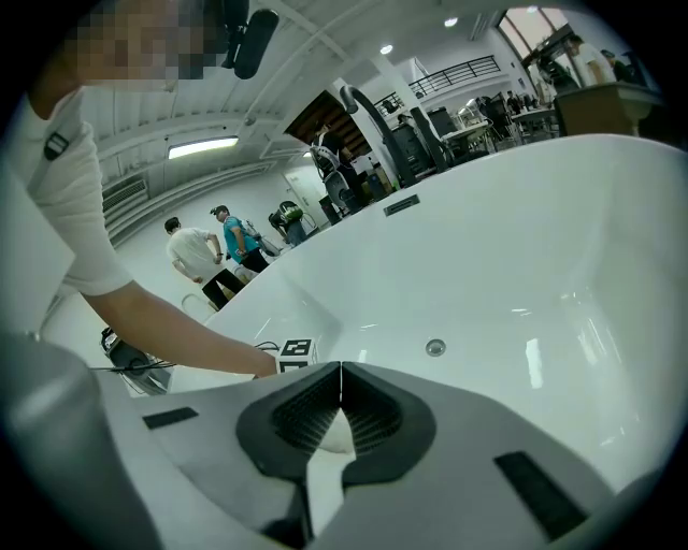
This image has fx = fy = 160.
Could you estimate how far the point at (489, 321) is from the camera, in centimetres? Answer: Its depth is about 43.0 centimetres.
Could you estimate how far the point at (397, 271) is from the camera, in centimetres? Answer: Its depth is about 54.9 centimetres.
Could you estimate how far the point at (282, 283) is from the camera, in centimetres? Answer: Its depth is about 85.1 centimetres.
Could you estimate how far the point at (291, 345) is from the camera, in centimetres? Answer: Its depth is about 26.1 centimetres.
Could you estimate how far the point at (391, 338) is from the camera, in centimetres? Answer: Its depth is about 63.7 centimetres.
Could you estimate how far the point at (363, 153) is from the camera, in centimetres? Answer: Its depth is about 302.1 centimetres.
